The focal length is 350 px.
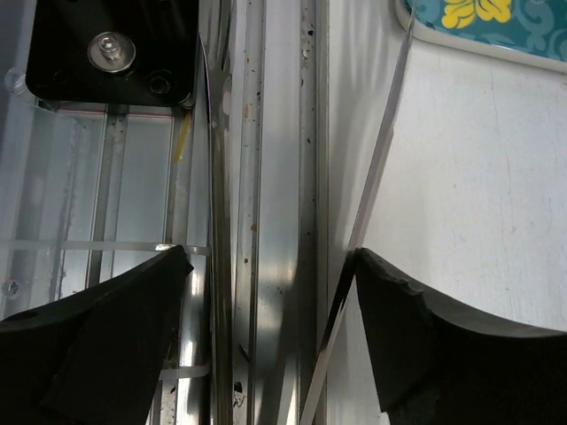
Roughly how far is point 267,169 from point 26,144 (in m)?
0.106

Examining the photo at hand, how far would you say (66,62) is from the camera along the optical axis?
149mm

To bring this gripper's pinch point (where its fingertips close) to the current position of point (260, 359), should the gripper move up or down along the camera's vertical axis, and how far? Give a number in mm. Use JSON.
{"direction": "down", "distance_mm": 45}

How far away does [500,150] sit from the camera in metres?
0.176

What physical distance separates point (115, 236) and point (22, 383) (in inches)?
3.76

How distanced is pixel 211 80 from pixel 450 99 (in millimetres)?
123

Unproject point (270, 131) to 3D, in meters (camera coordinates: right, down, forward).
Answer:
(-0.006, -0.043, 0.171)

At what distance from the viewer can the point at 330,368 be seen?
147 millimetres

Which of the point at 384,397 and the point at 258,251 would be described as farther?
the point at 258,251

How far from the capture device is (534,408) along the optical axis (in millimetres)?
48

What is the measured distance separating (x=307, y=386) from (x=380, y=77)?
0.497 feet

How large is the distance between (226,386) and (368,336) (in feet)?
0.215

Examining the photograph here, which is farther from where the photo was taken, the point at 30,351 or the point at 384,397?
the point at 384,397

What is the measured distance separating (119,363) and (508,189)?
185 mm

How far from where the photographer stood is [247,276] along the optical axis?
0.509 ft

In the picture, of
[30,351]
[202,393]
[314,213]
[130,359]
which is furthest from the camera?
[314,213]

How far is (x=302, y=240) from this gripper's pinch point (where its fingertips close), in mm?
20

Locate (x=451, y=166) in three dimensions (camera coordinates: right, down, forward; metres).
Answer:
(0.083, -0.026, 0.171)

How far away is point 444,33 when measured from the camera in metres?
0.179

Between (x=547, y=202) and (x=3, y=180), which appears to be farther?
(x=547, y=202)

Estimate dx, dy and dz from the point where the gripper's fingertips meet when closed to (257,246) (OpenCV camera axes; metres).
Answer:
(-0.006, -0.003, 0.009)

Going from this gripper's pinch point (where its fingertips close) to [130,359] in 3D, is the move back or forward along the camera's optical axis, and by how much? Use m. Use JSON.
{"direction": "back", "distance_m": 0.052}

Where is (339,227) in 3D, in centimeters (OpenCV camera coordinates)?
(2.6, 0.4, 15.9)

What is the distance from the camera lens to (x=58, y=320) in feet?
0.235

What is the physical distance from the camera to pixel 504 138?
0.178 m

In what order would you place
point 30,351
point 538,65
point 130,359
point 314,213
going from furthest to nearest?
point 538,65
point 314,213
point 130,359
point 30,351

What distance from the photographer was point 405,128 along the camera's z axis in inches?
6.76
